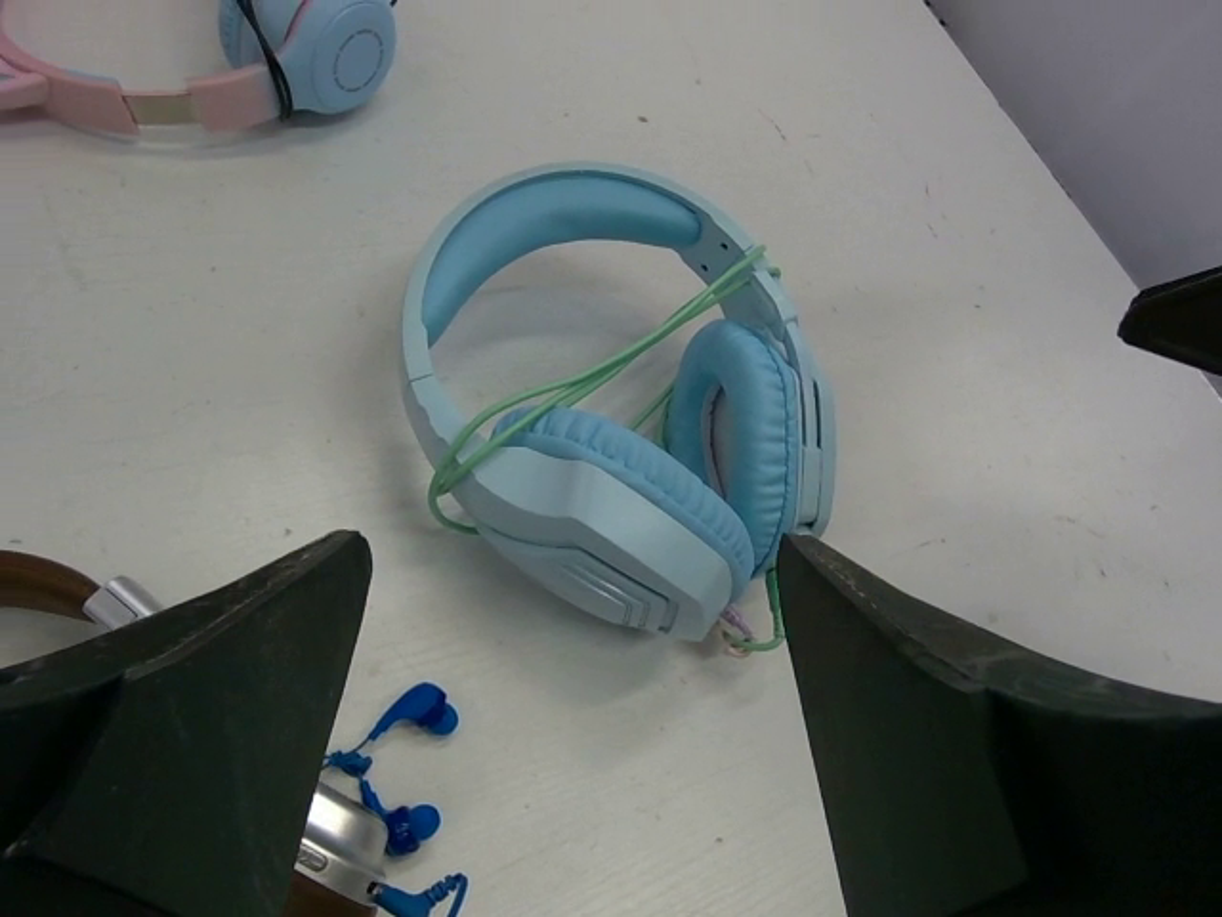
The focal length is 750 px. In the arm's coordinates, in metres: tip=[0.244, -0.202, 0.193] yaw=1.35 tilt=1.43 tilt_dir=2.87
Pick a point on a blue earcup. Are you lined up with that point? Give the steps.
Blue earcup: at (575, 434)
Going straight down, the gripper lands at: (435, 719)
Gap right in the picture ≈ 0.026 m
Gap up in the picture ≈ 0.085 m
Picture right, in the arm's axes = (cos(yaw), sin(yaw)) = (cos(1.35), sin(1.35)) = (0.219, 0.976)
Picture up, in the arm's axes = (-sin(yaw), cos(yaw)) = (-0.976, 0.219)
Move = gap right × picture right + gap up × picture up = 0.026 × (0.219, 0.976) + 0.085 × (-0.976, 0.219) = (-0.077, 0.044) m
New position = tip + move = (0.244, -0.202) + (-0.077, 0.044) = (0.167, -0.158) m
Length of the move = √((-0.077)² + 0.044²) = 0.089 m
Lined up (within 0.02 m)? 0.089 ≥ 0.02, so no
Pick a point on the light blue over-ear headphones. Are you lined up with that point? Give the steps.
Light blue over-ear headphones: at (333, 46)
Going straight down, the gripper lands at: (435, 719)
Gap right in the picture ≈ -0.095 m
Gap up in the picture ≈ 0.300 m
Picture right, in the arm's axes = (cos(yaw), sin(yaw)) = (cos(1.35), sin(1.35)) = (0.219, 0.976)
Picture up, in the arm's axes = (-sin(yaw), cos(yaw)) = (-0.976, 0.219)
Move = gap right × picture right + gap up × picture up = -0.095 × (0.219, 0.976) + 0.300 × (-0.976, 0.219) = (-0.314, -0.027) m
New position = tip + move = (0.244, -0.202) + (-0.314, -0.027) = (-0.070, -0.229) m
Length of the move = √((-0.314)² + (-0.027)²) = 0.315 m
Lined up (within 0.02 m)? 0.315 ≥ 0.02, so no
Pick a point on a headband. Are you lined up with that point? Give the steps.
Headband: at (554, 205)
Going straight down, the gripper lands at: (435, 719)
Gap right in the picture ≈ 0.015 m
Gap up in the picture ≈ 0.203 m
Picture right, in the arm's axes = (cos(yaw), sin(yaw)) = (cos(1.35), sin(1.35)) = (0.219, 0.976)
Picture up, in the arm's axes = (-sin(yaw), cos(yaw)) = (-0.976, 0.219)
Move = gap right × picture right + gap up × picture up = 0.015 × (0.219, 0.976) + 0.203 × (-0.976, 0.219) = (-0.195, 0.059) m
New position = tip + move = (0.244, -0.202) + (-0.195, 0.059) = (0.049, -0.143) m
Length of the move = √((-0.195)² + 0.059²) = 0.204 m
Lined up (within 0.02 m)? 0.204 ≥ 0.02, so no
